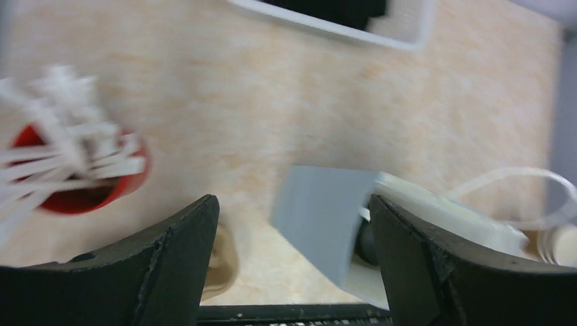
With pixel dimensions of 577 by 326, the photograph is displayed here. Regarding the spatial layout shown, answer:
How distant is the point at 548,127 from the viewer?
2.406 feet

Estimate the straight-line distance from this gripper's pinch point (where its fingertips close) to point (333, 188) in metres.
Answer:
0.188

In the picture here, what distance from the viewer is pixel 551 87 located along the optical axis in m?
0.736

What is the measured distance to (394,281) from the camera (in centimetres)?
11.1

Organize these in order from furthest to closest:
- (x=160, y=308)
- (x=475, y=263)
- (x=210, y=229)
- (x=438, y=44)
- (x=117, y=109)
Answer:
(x=438, y=44) → (x=117, y=109) → (x=210, y=229) → (x=160, y=308) → (x=475, y=263)

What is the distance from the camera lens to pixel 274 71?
1.681 ft

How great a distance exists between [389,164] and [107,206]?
0.497m

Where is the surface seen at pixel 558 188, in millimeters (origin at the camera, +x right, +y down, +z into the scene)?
(675, 65, 739)

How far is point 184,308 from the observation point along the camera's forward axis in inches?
4.05

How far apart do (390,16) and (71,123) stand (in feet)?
1.725

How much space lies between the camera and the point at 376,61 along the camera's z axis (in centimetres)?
57.5

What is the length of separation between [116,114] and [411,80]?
543 mm

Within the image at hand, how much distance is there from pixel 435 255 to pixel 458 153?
0.653 meters

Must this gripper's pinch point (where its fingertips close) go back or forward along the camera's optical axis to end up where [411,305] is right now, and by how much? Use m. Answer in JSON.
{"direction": "back", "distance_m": 0.054}

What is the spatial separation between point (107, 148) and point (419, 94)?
566mm

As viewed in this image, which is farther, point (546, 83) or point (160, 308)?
point (546, 83)

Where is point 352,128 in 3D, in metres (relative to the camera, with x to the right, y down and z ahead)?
(0.113, -0.067, 0.561)

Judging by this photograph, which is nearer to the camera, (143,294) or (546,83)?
(143,294)

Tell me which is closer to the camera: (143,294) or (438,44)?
(143,294)

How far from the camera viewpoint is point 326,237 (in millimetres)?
308

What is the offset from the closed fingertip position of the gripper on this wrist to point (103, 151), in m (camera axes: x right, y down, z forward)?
(-0.191, -0.031, 0.143)

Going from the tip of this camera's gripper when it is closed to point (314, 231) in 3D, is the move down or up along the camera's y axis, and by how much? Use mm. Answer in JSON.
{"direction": "down", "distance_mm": 59}

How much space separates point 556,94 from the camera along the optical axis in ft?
2.434

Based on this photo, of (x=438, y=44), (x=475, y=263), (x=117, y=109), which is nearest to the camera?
(x=475, y=263)

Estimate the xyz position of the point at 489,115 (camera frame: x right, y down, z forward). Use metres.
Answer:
(0.452, -0.111, 0.671)

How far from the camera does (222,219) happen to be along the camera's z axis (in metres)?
0.488

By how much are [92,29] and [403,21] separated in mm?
499
